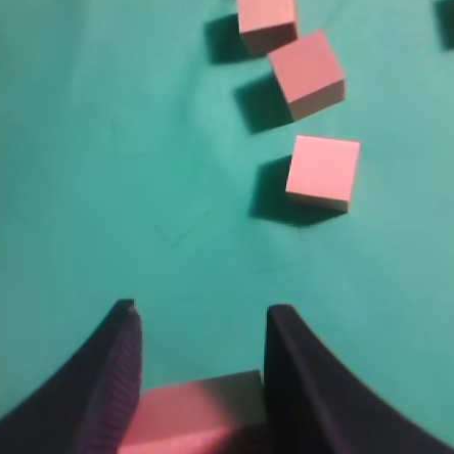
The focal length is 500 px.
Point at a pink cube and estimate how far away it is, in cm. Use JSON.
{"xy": [322, 168], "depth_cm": 23.7}
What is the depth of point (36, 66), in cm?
33.2
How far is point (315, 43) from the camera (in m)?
0.255
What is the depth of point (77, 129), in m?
0.311
